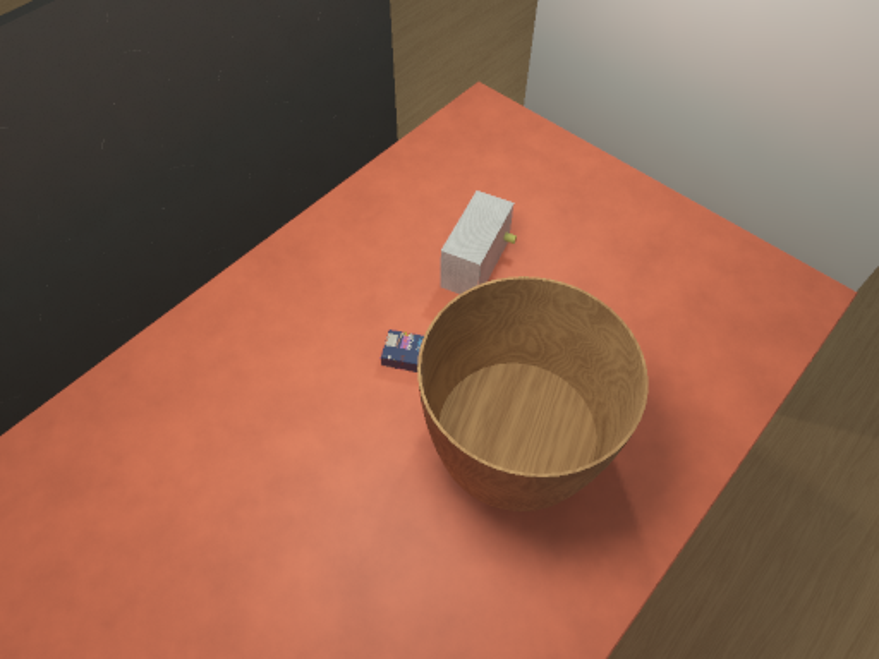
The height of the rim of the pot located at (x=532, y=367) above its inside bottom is 162 millimeters.
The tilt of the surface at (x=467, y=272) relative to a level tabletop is 90°.
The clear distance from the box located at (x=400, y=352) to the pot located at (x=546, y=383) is 34 millimeters.
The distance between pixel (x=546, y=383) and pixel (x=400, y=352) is 199 millimeters.
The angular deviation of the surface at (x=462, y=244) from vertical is 90°.
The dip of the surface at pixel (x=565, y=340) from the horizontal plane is 82°.
